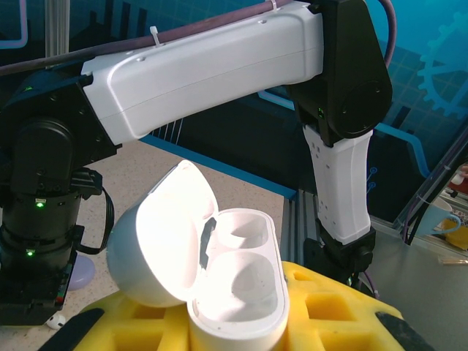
### Say the depth of the spot at (x=28, y=308). I need it in cm. Number only.
25.7

### If I'm looking through this camera, how far away is the case at (x=241, y=293)? I need it in cm. Number only.
7.1

### From where this photo was taken, how far away is the spot at (x=420, y=225)? I need it in cm. Number only.
74.6

